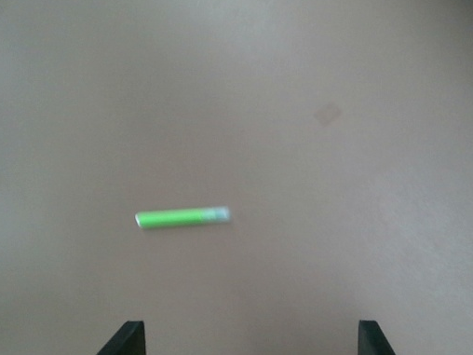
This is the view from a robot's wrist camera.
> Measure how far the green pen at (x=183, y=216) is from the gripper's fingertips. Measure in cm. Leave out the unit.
32.3
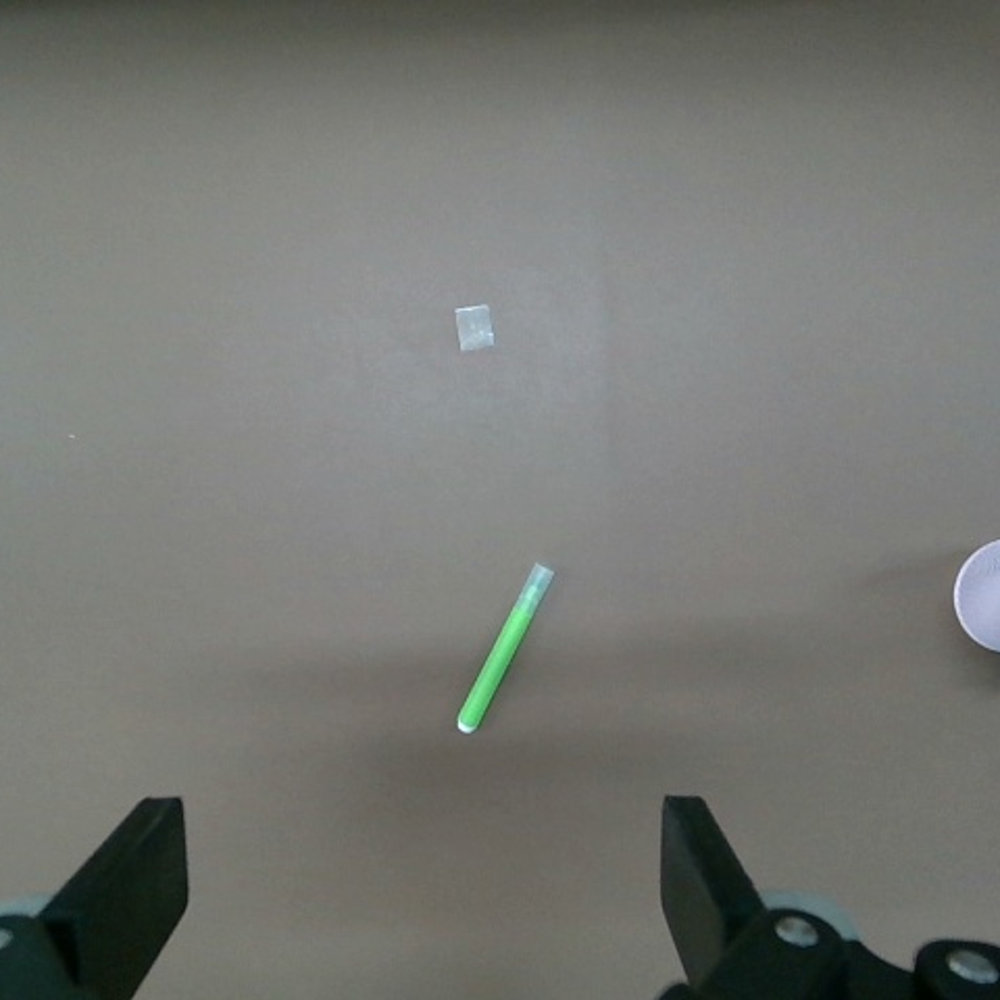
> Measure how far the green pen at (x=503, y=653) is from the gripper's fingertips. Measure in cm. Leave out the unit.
41.2
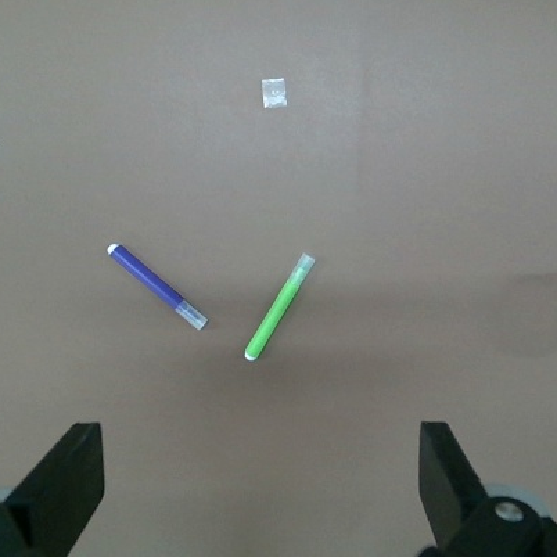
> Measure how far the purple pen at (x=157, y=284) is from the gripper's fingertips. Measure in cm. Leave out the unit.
44.1
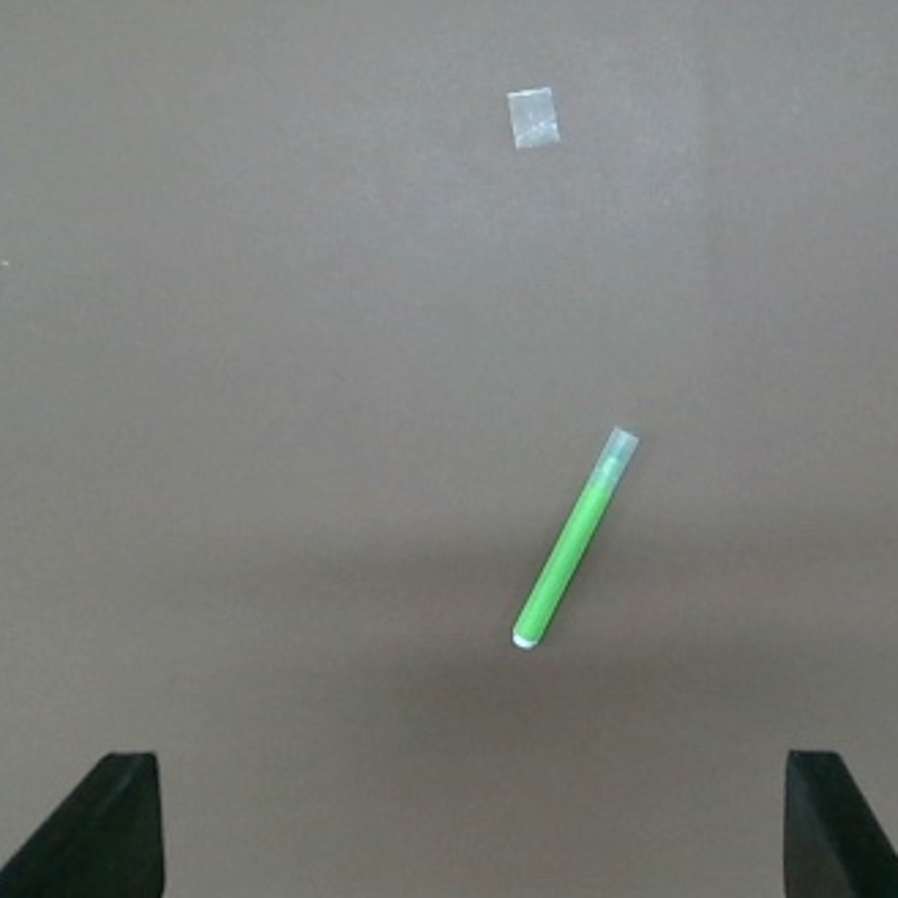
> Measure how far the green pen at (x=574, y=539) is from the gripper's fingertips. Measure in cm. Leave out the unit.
41.3
